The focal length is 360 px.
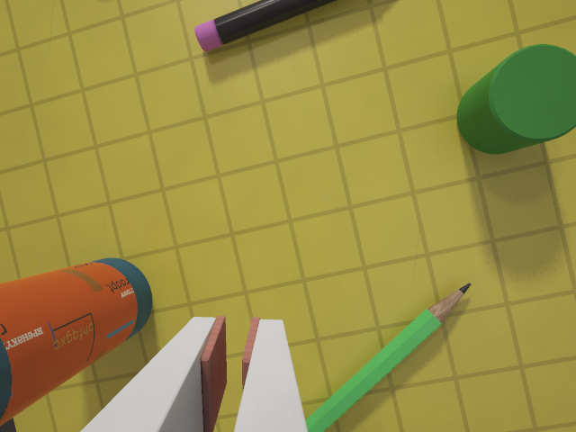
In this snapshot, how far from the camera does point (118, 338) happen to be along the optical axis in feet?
0.53

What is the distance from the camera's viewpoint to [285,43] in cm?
17.5

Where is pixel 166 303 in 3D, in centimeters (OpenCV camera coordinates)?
(-6.3, 4.5, 18.6)

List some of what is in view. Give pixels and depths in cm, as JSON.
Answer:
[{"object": "pencil", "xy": [383, 363], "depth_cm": 16.5}, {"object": "cylinder", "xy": [521, 101], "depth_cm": 13.1}]

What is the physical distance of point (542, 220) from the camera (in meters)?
0.17

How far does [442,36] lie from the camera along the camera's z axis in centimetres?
16.7

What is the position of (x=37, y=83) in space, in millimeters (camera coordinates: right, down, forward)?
(-132, -70, 189)

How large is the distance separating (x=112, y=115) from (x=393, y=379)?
19.3cm

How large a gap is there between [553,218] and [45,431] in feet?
0.92

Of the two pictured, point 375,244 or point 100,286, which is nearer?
point 100,286

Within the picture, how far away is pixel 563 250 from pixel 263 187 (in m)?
0.14

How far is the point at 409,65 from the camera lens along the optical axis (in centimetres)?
16.9

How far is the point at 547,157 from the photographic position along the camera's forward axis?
0.536 ft

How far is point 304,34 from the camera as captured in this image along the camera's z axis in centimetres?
17.4

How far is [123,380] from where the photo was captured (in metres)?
0.19

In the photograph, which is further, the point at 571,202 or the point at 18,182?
the point at 18,182

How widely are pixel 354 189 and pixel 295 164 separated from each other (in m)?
0.03
